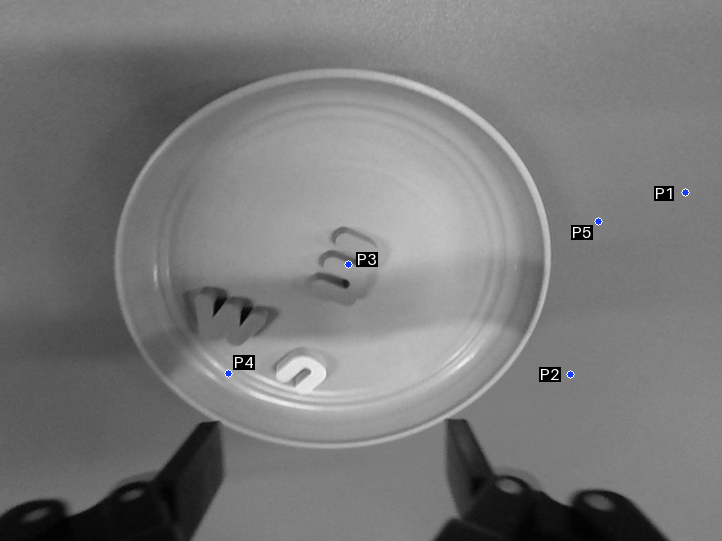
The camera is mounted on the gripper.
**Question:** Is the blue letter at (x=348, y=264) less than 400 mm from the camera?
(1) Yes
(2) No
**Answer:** (1) Yes

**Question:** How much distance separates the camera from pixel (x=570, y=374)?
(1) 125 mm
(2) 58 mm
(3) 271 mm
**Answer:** (3) 271 mm

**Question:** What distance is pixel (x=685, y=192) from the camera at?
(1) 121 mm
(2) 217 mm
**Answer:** (2) 217 mm

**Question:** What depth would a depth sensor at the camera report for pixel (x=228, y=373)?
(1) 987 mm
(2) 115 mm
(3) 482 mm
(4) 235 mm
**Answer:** (4) 235 mm

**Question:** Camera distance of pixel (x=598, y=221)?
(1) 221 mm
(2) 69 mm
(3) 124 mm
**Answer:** (1) 221 mm

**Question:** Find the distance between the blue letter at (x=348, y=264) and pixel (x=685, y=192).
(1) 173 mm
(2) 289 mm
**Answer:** (1) 173 mm

